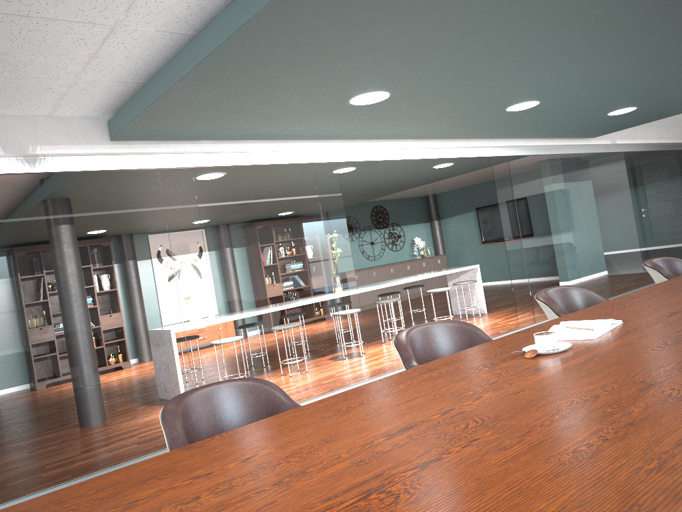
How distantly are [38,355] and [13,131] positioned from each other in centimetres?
127

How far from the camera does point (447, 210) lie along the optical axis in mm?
13614

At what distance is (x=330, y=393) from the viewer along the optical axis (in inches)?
178

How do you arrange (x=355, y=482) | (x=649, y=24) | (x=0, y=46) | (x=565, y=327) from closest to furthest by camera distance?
(x=355, y=482) → (x=565, y=327) → (x=0, y=46) → (x=649, y=24)

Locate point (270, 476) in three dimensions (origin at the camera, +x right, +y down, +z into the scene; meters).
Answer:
(-0.14, 0.42, 1.12)

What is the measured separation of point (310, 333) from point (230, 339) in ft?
2.21

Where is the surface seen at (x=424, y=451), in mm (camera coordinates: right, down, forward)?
(158, 371, 1120)

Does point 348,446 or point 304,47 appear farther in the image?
point 304,47

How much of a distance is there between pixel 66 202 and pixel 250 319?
1.43m

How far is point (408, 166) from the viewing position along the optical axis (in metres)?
6.90

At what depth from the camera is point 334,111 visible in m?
3.79

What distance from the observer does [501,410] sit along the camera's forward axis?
4.26 ft

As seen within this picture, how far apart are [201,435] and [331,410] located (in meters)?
0.50

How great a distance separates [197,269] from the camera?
3.99 m

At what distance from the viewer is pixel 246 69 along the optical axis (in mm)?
2745

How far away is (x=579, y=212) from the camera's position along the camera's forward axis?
6968 millimetres

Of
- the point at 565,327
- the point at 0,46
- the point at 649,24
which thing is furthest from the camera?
the point at 649,24

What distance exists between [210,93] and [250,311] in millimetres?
1701

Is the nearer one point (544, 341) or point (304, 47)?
point (544, 341)

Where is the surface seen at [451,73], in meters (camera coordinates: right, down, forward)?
(0.63, -1.04, 3.37)

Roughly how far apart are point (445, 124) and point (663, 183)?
5186 millimetres

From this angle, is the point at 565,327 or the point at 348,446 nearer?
the point at 348,446

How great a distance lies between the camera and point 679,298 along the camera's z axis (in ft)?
7.97
